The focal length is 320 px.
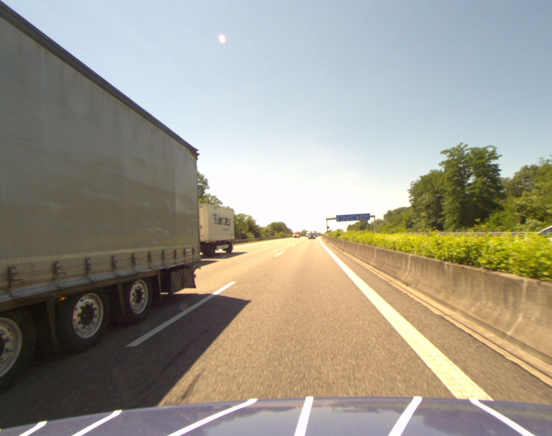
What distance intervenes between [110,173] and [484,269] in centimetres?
619

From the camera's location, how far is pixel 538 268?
12.3 feet

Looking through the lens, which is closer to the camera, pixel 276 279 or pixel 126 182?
pixel 126 182

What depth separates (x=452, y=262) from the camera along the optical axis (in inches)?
240

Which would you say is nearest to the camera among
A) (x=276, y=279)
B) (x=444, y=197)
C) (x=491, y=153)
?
(x=276, y=279)

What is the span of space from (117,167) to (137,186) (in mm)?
619

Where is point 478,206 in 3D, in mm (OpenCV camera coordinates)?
(36990, -2061, 54907)

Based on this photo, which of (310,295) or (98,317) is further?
(310,295)

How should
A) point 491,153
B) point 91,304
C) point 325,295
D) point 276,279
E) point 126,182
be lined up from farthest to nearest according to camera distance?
point 491,153
point 276,279
point 325,295
point 126,182
point 91,304

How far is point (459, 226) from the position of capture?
5260 cm

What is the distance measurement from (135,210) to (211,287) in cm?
521

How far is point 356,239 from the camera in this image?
68.4 feet

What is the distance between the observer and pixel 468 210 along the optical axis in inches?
1954

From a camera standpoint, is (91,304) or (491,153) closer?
(91,304)

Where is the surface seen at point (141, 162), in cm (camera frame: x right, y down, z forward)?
(-242, -99, 622)

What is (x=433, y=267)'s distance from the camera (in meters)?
6.92

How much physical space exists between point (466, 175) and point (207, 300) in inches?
2382

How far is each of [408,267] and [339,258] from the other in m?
11.0

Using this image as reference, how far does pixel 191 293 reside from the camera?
9.61 metres

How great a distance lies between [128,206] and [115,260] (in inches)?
38.7

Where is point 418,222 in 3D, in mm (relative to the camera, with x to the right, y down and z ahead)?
(34023, 1008, 72757)

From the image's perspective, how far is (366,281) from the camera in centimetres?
1021

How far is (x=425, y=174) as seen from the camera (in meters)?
66.3
